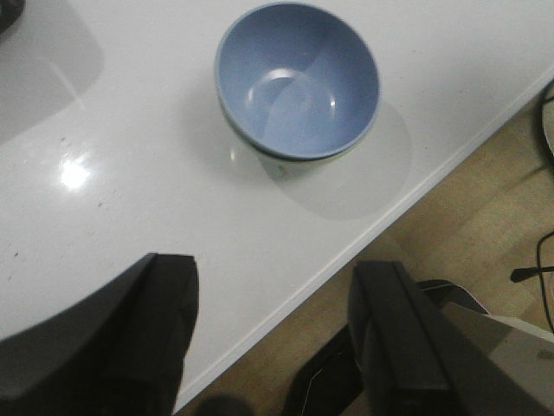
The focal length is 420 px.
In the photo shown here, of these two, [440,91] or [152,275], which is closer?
[152,275]

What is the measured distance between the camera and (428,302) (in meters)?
0.094

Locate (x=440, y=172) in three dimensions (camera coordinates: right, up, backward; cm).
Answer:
(14.5, 1.5, -38.2)

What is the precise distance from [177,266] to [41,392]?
4.7 cm

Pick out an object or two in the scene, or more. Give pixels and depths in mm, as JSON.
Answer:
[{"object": "blue bowl", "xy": [298, 80], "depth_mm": 396}]

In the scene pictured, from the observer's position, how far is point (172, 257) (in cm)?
11.0

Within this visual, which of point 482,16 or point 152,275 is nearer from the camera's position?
point 152,275

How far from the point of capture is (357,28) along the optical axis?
429mm

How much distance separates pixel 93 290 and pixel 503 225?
119.5 centimetres

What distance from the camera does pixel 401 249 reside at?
119.7 centimetres

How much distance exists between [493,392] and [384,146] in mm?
332

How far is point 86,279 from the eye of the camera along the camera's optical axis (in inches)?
13.60

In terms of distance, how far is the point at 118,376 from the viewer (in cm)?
7.7

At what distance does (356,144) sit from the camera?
324 mm

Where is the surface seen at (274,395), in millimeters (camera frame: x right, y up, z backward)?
(-7, -489, -1012)

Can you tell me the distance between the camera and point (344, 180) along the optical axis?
0.377 m

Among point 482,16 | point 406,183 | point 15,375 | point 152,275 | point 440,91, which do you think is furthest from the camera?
point 482,16

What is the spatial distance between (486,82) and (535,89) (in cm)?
4.8
